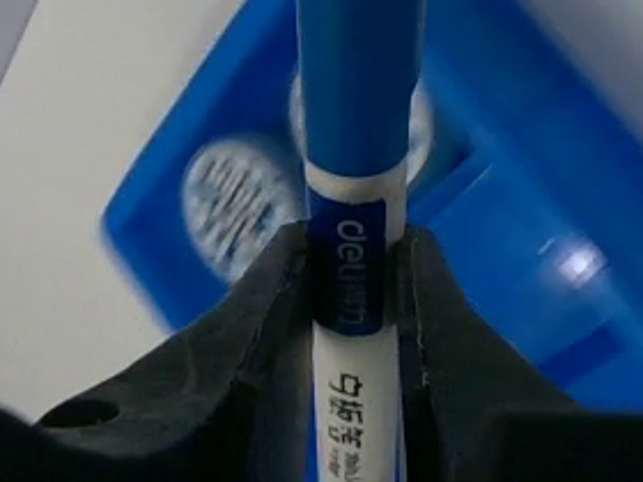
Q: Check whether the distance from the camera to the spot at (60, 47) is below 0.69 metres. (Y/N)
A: Y
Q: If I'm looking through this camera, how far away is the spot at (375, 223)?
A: 0.13 metres
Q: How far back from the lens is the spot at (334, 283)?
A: 0.14 metres
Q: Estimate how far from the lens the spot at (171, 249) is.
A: 0.42 metres
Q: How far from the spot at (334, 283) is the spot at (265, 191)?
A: 0.22 metres
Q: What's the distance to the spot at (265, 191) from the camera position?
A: 0.35 metres
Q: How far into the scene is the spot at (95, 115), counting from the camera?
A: 0.53 metres
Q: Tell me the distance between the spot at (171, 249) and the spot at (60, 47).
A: 0.18 metres
